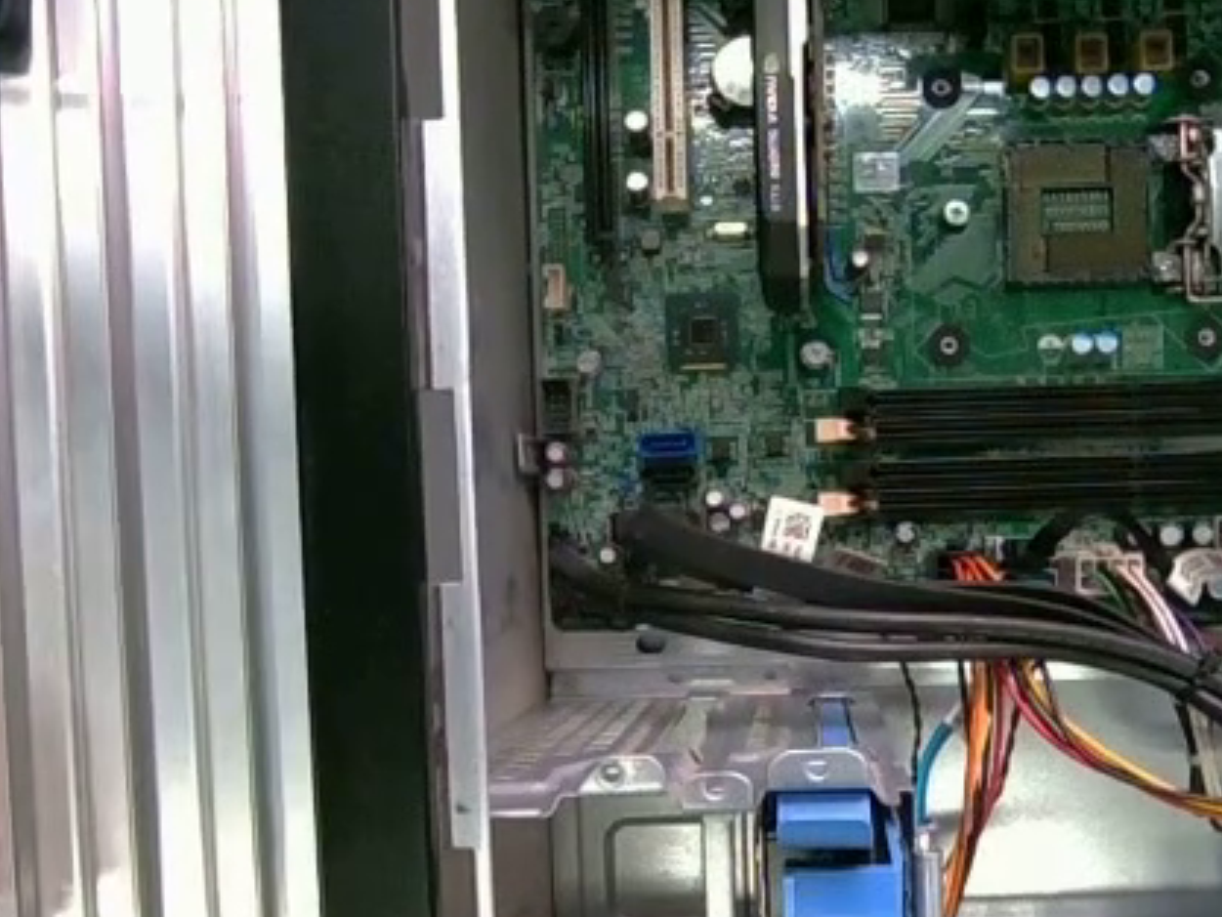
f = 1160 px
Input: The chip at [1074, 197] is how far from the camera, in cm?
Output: Maybe 33.4 cm.
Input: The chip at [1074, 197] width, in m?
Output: I'd put it at 0.040 m.
